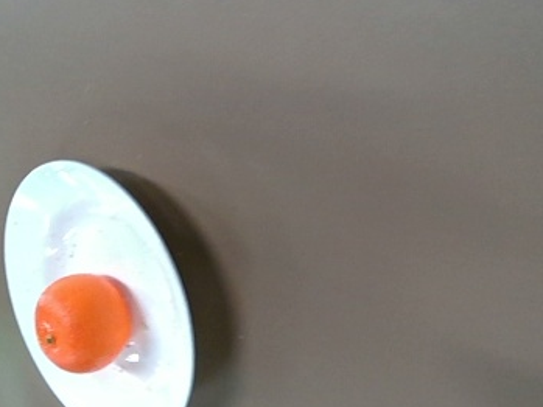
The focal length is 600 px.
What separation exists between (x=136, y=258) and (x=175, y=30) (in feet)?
0.545

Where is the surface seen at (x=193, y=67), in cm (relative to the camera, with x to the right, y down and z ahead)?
(-4.9, -8.5, 37.7)

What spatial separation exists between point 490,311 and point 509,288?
1.6cm

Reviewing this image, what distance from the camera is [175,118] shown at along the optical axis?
0.395 meters

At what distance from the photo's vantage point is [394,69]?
0.976 ft

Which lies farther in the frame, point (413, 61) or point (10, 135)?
point (10, 135)

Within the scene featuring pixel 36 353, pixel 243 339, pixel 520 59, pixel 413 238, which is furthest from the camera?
pixel 36 353

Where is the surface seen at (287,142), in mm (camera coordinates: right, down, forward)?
(8, -35, 345)

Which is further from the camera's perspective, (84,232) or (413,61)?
(84,232)

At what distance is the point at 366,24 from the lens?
0.301 meters

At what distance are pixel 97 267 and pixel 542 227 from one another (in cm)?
33.3

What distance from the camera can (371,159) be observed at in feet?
1.035

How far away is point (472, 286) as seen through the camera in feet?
0.969

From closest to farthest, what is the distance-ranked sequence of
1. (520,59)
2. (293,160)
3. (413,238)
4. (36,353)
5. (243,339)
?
(520,59)
(413,238)
(293,160)
(243,339)
(36,353)

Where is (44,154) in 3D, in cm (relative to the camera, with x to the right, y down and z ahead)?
(-19.1, -4.1, 49.9)

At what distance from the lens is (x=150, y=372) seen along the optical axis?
0.450 meters

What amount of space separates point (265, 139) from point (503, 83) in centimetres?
13.6

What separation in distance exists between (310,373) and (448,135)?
170mm

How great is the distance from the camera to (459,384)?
310mm

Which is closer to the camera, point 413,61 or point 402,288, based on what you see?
point 413,61

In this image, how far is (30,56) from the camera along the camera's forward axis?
48.1 centimetres

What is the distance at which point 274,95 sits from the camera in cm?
34.3

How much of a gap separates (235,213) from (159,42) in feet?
0.401
